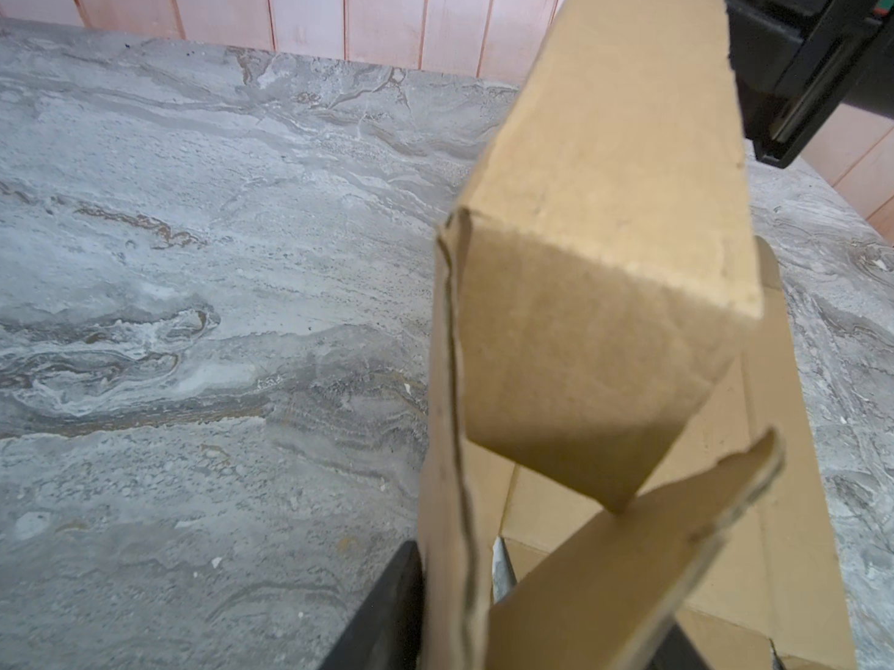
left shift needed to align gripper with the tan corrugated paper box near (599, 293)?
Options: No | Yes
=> No
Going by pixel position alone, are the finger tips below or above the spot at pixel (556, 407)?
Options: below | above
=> below
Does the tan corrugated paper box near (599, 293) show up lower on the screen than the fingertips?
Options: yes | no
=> no
